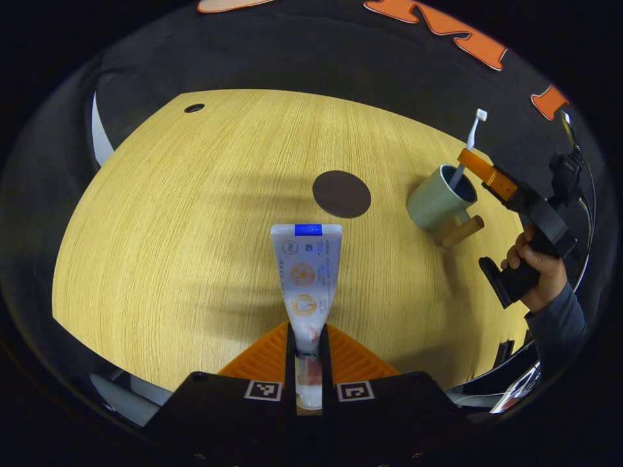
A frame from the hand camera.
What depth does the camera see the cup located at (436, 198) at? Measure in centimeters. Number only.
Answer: 27.3
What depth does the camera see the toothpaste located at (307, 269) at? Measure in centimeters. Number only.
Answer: 11.9
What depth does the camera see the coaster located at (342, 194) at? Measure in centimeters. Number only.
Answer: 33.0
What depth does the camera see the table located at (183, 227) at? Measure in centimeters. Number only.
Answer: 26.2
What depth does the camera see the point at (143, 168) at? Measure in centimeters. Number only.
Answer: 29.8
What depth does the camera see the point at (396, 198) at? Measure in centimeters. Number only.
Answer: 35.0
